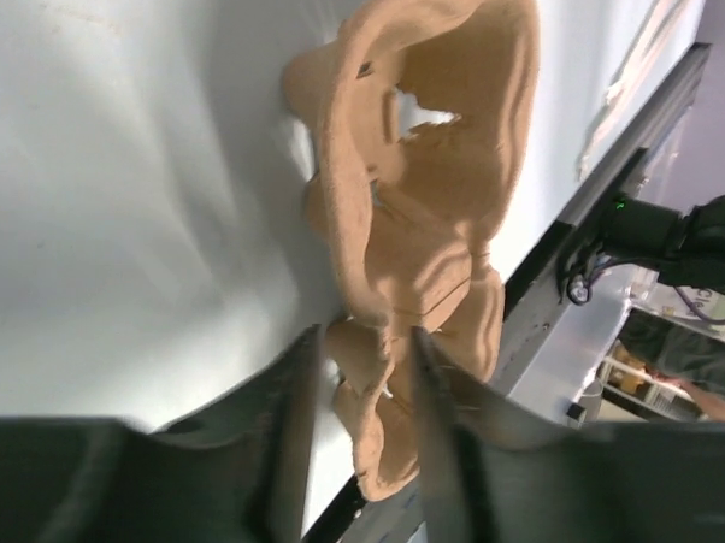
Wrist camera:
shallower of pixel column 47, row 35 and the tray @ column 425, row 170: Pixel column 47, row 35
larger camera distance pixel column 614, row 391 or pixel column 298, row 462: Pixel column 614, row 391
nearer to lens (pixel column 239, row 42 / pixel column 164, row 373): Pixel column 239, row 42
pixel column 64, row 297 depth (from camera): 11.4 cm
camera range to pixel column 112, row 361: 13.0 cm
